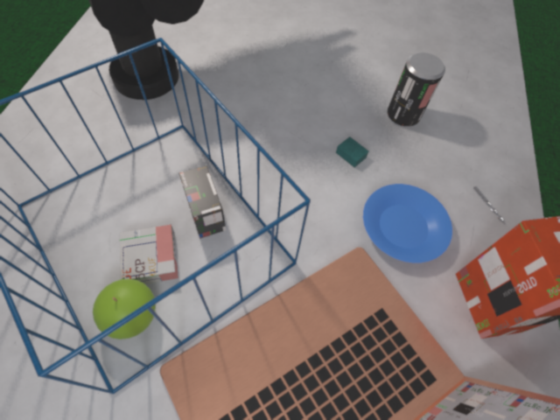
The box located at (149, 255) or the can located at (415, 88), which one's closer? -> The box
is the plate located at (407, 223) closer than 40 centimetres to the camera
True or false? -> False
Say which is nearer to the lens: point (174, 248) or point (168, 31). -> Point (174, 248)
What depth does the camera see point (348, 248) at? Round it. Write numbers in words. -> Fifty-nine centimetres
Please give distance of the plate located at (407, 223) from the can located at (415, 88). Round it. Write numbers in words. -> Twenty-three centimetres
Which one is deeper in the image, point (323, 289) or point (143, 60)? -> Point (143, 60)
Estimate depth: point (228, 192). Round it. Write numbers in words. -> Sixty-four centimetres
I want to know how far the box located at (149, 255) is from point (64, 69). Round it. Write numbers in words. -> Forty-eight centimetres
